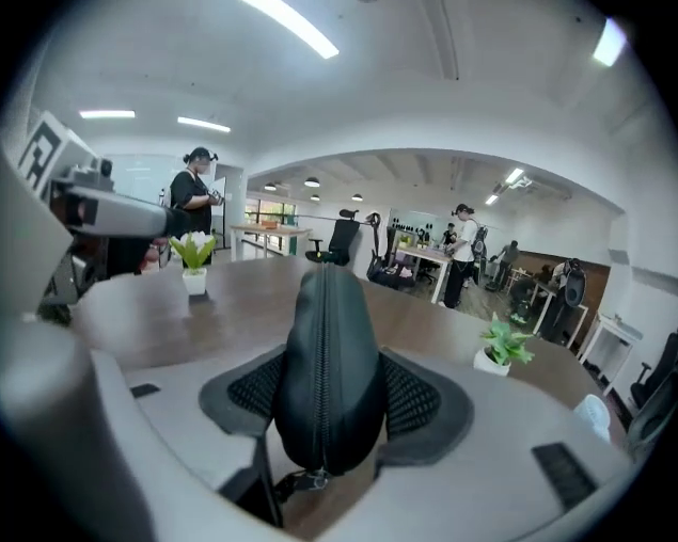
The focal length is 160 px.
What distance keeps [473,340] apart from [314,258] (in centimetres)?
206.3

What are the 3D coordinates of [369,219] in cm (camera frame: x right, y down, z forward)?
(37.2, -62.0, 186.0)

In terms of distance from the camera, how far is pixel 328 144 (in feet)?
8.191

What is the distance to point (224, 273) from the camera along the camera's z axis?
457mm

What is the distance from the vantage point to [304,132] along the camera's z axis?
2.743 m

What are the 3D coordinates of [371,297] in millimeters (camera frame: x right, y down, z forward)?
(94, 77, 467)

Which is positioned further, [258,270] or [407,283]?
[407,283]

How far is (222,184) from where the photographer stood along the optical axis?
2824mm

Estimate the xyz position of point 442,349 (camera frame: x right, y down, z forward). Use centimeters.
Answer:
(20.3, 15.4, 26.8)

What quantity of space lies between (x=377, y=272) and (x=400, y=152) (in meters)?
1.816

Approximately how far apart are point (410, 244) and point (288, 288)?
8.549 ft

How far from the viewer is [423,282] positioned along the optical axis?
3445 millimetres

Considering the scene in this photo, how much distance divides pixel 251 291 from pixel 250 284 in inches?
1.96

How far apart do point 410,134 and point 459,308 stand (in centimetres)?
277.2

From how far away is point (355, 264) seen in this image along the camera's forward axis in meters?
2.518

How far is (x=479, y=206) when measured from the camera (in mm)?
3696

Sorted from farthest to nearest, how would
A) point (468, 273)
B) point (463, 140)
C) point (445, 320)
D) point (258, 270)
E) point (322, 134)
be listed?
point (322, 134) > point (468, 273) > point (463, 140) > point (258, 270) > point (445, 320)

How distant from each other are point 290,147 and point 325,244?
8.280 feet

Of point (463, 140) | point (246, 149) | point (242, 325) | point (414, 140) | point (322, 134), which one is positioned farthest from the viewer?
point (246, 149)

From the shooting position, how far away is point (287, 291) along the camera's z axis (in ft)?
1.390

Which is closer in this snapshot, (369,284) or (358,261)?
(369,284)

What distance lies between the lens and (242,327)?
0.259m

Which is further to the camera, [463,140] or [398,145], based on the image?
[398,145]
